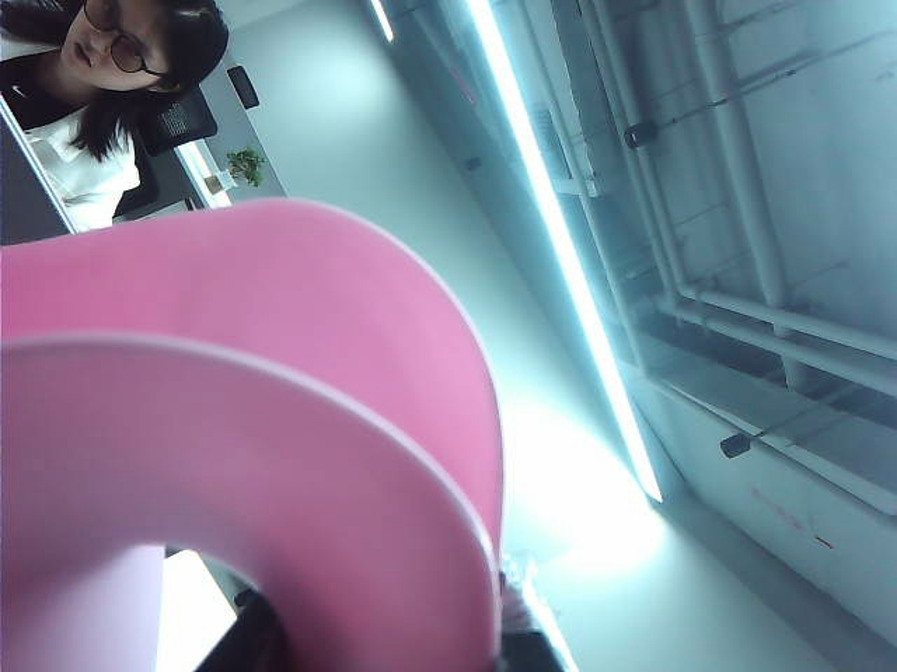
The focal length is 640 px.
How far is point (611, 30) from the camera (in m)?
3.031
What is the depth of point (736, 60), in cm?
264.2
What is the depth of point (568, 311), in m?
4.126
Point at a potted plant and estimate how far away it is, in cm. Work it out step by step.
Position in the image: (247, 161)
Edge pixels: (227, 154), (260, 171)
Span in pixels = √((260 - 227)² + (171 - 154)²) = 37 px
Actual span ≈ 18.6 cm
Distance = focal length · actual span / span in pixels = 640 · 18.6 / 37 = 321.7 cm
